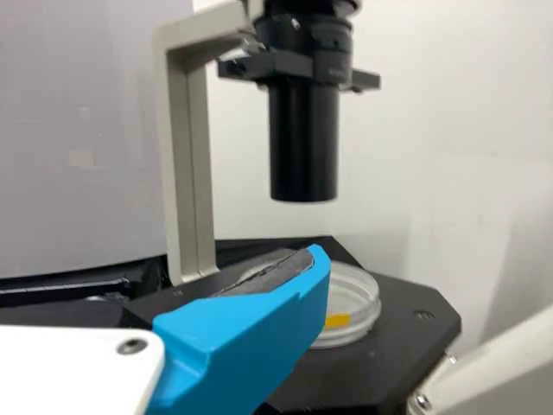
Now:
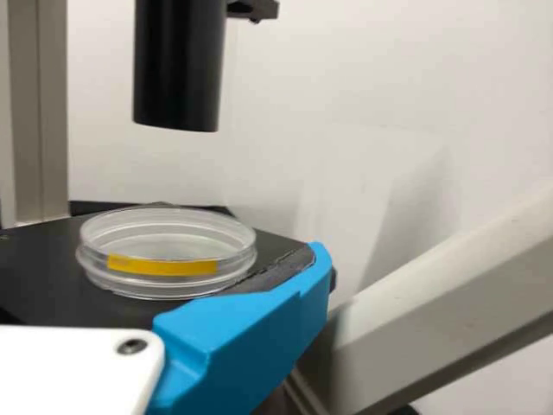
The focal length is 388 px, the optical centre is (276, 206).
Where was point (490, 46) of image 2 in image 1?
out of view
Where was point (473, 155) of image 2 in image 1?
out of view
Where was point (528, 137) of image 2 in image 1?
out of view
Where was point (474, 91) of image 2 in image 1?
out of view
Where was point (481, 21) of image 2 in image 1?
out of view
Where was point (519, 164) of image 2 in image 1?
out of view
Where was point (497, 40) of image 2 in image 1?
out of view
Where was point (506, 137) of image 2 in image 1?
out of view
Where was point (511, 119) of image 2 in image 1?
out of view
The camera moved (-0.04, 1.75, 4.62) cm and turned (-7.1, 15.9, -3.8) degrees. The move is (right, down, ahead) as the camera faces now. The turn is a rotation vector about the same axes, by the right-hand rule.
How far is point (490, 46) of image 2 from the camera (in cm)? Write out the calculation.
Match in image 1: out of view, so can't triangulate
Depth by eye ≈ 31.9 cm
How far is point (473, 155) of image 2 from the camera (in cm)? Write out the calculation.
Match in image 1: out of view, so can't triangulate
Depth by eye ≈ 33.5 cm
